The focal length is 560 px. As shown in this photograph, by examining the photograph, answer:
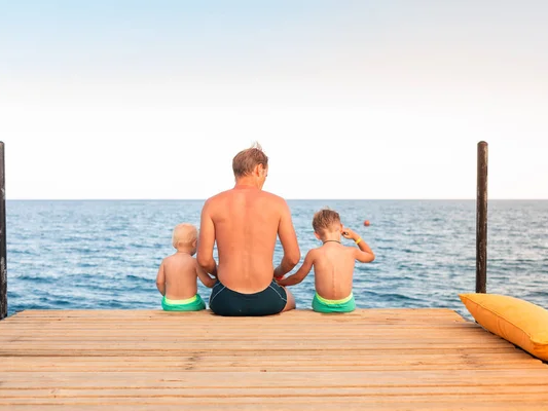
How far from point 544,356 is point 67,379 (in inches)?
110

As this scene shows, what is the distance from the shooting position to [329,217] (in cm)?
485

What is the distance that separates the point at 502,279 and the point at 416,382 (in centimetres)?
2171

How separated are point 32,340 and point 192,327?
3.71 ft

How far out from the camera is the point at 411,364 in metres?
3.31

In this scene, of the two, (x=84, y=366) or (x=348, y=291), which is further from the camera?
(x=348, y=291)

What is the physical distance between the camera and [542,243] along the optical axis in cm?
3750

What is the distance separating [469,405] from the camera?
2.64 m

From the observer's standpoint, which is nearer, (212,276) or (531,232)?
(212,276)

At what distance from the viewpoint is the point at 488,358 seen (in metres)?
3.48

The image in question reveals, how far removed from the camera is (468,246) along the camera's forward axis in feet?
118

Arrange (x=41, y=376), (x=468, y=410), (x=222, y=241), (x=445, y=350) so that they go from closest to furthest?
1. (x=468, y=410)
2. (x=41, y=376)
3. (x=445, y=350)
4. (x=222, y=241)

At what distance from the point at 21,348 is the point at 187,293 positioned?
1.56 metres

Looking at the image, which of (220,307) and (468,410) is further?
(220,307)

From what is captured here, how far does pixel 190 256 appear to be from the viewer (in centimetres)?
498

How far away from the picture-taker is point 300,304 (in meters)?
17.3

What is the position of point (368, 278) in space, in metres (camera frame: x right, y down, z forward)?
(3.88, 3.02, 22.93)

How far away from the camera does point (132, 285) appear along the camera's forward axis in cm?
2115

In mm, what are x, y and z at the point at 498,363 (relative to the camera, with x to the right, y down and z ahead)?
(1347, 949, 3369)

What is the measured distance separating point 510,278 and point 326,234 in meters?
20.5

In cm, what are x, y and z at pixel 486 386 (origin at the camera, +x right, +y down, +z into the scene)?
(110, 94, 291)

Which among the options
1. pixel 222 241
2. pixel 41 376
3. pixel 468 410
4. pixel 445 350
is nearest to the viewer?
pixel 468 410

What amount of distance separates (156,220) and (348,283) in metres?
65.0
